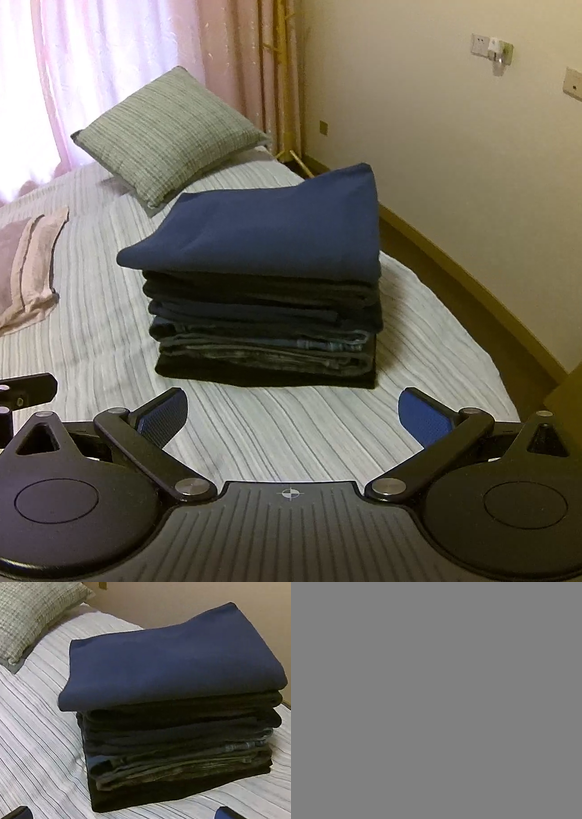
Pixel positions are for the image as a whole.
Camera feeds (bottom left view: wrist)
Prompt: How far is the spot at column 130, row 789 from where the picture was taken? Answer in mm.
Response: It's roughly 473 mm from the lens.

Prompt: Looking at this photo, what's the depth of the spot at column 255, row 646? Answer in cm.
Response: Estimated at 47.3 cm.

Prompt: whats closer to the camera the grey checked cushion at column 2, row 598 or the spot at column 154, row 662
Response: The spot at column 154, row 662 is closer to the camera.

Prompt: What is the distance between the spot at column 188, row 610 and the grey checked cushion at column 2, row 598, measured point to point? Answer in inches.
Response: Somewhere around 47.0 in.

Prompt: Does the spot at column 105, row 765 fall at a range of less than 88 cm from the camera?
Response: Yes.

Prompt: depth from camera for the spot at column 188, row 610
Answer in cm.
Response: The camera is 165.7 cm from the spot at column 188, row 610.

